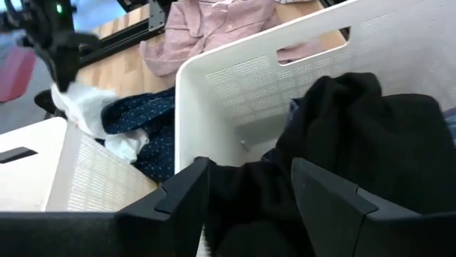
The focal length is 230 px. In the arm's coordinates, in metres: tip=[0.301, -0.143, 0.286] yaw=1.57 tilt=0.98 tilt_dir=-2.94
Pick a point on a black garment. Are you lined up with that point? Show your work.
Black garment: at (374, 138)
Spot straight below the gripper: (279, 220)
Error right in the picture ≈ 0.081 m
Error up in the picture ≈ 0.047 m
Picture right, in the arm's axes = (cos(yaw), sin(yaw)) = (cos(1.57), sin(1.57)) = (0.001, 1.000)
Picture up, in the arm's axes = (-sin(yaw), cos(yaw)) = (-1.000, 0.001)
Move = error right × picture right + error up × picture up = 0.081 × (0.001, 1.000) + 0.047 × (-1.000, 0.001) = (-0.047, 0.081) m
Goal = tip + move = (0.301, -0.143) + (-0.047, 0.081) = (0.254, -0.062) m
Distance to move = √((-0.047)² + 0.081²) = 0.094 m
Lined up (within 0.02 m)? 0.094 ≥ 0.02, so no
